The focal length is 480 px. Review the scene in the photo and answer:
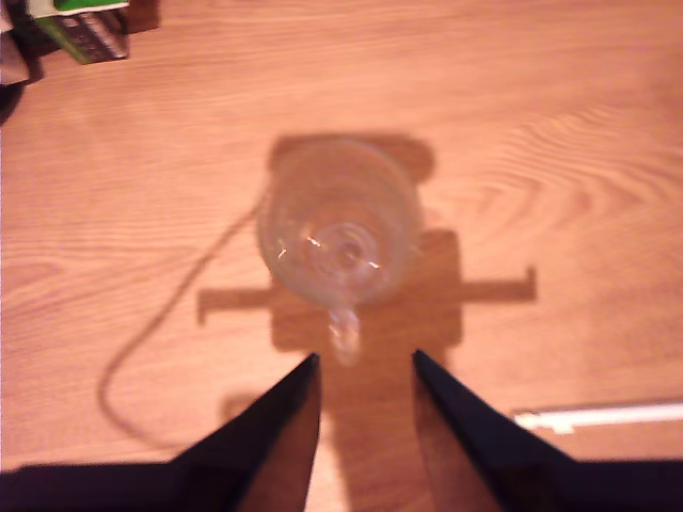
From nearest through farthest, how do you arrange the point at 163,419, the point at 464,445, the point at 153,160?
the point at 464,445 → the point at 163,419 → the point at 153,160

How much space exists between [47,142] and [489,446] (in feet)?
1.051

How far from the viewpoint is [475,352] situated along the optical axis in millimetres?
277

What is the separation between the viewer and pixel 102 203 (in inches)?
11.49

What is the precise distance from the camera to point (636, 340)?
10.92 inches

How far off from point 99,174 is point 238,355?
140 mm

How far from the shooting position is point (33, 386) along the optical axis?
276mm

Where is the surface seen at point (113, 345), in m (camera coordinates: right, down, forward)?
(-0.138, 0.046, 0.279)

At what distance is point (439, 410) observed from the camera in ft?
0.331

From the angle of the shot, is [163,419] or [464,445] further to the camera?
[163,419]

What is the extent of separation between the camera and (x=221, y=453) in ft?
0.268

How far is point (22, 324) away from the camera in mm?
281

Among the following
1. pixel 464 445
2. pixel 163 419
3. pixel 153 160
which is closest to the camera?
pixel 464 445

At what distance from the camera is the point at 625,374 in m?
0.275

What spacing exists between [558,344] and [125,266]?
0.839 ft

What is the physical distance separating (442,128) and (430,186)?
37 mm

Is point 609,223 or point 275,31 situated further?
point 275,31

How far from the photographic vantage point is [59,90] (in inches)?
11.96

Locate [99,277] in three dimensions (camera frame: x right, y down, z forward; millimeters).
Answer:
(-149, 7, 285)

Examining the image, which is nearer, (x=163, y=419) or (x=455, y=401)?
(x=455, y=401)

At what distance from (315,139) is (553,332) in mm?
182

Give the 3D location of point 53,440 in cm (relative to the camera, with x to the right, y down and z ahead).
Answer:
(-16.8, 9.8, 27.1)

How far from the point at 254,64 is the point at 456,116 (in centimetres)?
13.0
